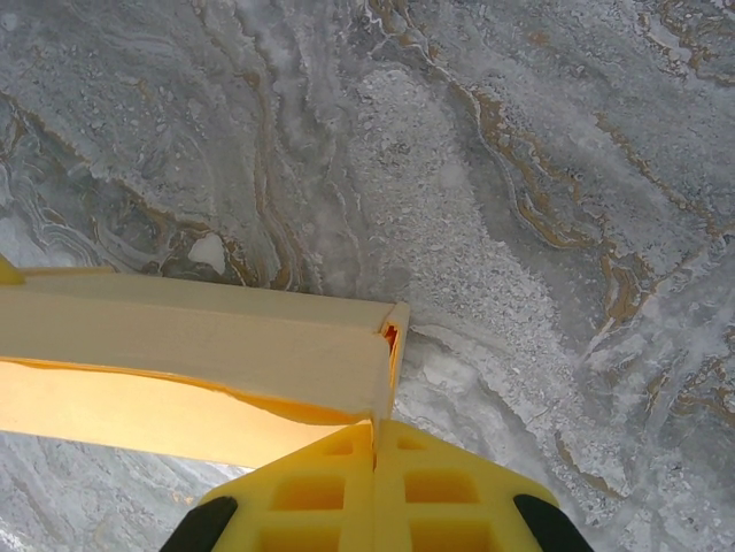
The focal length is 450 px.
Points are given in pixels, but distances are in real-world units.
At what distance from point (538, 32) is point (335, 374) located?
195 millimetres

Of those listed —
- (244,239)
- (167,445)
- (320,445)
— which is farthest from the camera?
(244,239)

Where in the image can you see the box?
(195, 351)

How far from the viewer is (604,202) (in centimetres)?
20.1

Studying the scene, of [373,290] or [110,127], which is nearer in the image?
[373,290]

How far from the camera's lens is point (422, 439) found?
83 mm

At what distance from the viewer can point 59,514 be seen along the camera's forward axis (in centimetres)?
24.0

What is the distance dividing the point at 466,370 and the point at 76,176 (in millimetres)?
230

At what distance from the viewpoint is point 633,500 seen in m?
0.197

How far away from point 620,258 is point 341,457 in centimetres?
17.5

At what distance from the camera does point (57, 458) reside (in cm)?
24.1

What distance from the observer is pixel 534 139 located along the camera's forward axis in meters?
0.207

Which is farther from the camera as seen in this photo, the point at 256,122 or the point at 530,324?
the point at 256,122

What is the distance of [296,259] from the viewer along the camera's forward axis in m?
0.223

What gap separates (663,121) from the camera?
198mm

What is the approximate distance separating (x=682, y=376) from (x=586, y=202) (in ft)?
0.285

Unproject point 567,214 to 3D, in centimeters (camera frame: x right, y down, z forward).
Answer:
(9.1, -2.8, 20.4)

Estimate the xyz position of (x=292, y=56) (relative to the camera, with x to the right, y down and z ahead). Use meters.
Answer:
(-0.039, -0.111, 0.225)
